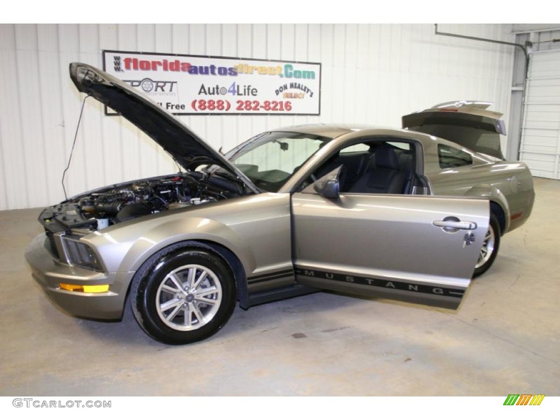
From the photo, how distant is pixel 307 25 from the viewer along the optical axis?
9.51m

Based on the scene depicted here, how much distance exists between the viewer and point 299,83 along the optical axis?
31.5ft

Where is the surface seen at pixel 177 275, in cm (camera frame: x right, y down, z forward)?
(-68, 44, 332)

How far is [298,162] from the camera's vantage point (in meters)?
3.90

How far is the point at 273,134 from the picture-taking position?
4625 millimetres

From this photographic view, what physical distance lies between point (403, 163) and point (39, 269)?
3134mm

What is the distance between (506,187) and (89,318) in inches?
160

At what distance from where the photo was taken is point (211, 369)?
3088 mm

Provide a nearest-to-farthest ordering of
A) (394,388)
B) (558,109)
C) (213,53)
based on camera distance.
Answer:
(394,388) < (213,53) < (558,109)

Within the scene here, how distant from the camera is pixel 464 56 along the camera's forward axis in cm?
1200

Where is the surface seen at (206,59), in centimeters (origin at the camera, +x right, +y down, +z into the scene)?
(-125, -257, 851)

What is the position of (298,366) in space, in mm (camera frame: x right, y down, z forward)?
(115, 987, 3133)

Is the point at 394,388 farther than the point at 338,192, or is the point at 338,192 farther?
the point at 338,192

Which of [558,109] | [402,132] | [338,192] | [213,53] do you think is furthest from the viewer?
[558,109]

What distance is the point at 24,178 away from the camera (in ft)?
24.9

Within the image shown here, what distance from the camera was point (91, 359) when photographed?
322cm

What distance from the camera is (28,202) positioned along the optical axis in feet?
25.2

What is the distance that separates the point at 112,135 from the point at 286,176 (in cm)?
522

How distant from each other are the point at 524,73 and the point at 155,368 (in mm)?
12938

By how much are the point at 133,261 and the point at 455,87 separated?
10.8 meters

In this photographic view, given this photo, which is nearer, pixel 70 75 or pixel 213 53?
pixel 70 75

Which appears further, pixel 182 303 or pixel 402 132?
pixel 402 132

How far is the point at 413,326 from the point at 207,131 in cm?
602
